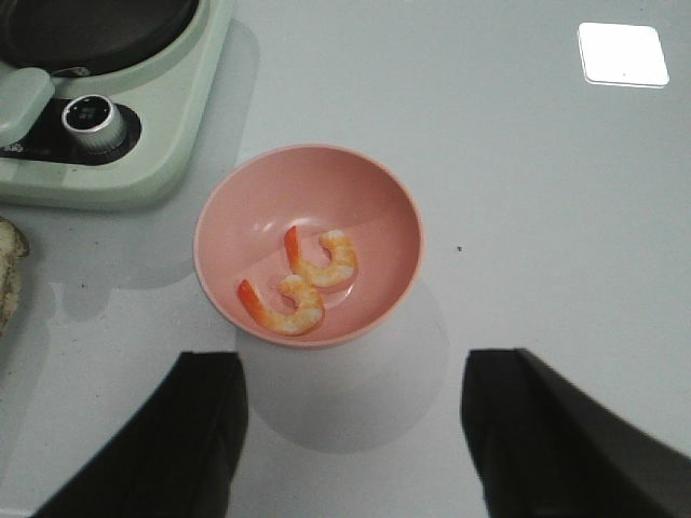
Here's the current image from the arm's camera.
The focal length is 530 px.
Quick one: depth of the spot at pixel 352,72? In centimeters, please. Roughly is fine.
45 centimeters.
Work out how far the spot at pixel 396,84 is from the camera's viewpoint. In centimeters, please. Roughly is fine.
45 centimeters.
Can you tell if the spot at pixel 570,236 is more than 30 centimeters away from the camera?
Yep.
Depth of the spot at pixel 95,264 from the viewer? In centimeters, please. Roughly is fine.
37 centimeters.
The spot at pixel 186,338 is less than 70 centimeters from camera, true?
Yep.
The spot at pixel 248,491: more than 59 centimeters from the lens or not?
Nope.
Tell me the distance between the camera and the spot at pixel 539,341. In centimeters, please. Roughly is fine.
34 centimeters.
